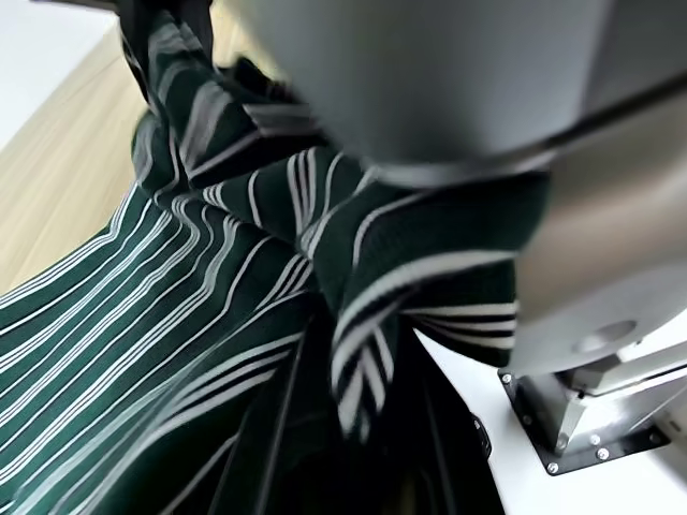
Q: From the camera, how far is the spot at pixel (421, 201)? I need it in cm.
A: About 6.3 centimeters from the camera.
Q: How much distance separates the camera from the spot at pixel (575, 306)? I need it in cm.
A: The camera is 7.7 centimeters from the spot at pixel (575, 306).
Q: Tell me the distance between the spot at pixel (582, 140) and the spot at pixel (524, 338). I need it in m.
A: My estimate is 0.051 meters.
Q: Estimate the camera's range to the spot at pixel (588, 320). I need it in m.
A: 0.081 meters or so.
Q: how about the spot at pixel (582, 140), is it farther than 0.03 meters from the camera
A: Yes
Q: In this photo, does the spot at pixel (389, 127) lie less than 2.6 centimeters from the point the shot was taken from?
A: No
